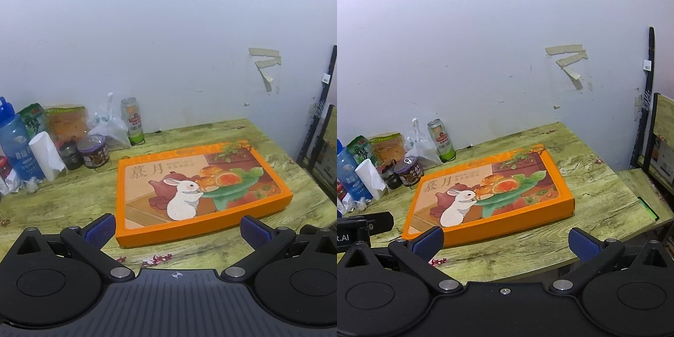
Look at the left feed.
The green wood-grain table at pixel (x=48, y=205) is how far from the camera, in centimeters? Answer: about 50.3 cm
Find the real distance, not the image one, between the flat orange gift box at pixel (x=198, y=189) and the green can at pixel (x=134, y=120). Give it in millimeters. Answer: about 364 mm
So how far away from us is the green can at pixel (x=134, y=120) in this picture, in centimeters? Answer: about 65.5 cm
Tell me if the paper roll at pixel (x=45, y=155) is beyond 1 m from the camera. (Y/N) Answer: N
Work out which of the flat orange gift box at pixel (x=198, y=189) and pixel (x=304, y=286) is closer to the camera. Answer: pixel (x=304, y=286)
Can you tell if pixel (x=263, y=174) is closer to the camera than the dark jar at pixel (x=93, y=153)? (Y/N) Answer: Y
